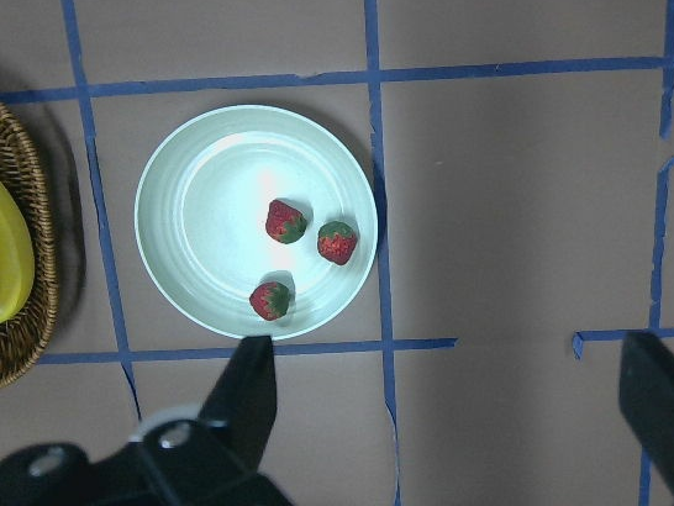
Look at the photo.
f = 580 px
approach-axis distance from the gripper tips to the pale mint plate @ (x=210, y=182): 32.1 cm.
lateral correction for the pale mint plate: Left.
